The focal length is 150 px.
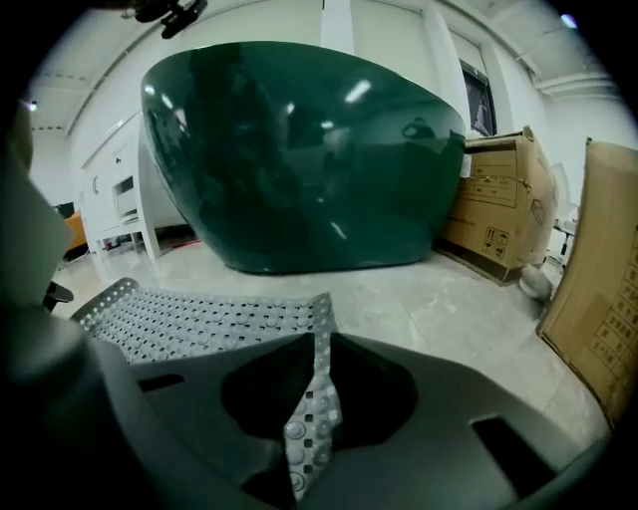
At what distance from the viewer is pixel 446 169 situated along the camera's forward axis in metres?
0.290

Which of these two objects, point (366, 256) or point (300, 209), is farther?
point (366, 256)

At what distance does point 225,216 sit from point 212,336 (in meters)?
0.243

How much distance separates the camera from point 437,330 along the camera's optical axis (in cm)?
22.8

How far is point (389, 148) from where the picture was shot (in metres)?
0.243

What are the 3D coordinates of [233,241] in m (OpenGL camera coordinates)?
(-0.219, 0.042, -0.340)

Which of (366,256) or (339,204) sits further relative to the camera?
(366,256)

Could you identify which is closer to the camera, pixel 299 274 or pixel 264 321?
pixel 264 321

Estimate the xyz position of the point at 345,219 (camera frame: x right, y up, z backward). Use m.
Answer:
(0.053, 0.087, -0.331)

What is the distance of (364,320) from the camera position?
266mm

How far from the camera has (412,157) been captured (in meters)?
0.259

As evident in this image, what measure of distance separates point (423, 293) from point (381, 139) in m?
0.361

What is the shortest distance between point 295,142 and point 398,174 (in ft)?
0.720

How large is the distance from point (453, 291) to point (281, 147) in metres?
0.526

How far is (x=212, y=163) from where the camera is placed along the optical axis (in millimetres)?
214

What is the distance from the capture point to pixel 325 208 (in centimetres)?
30.7

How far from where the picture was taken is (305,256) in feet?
1.249
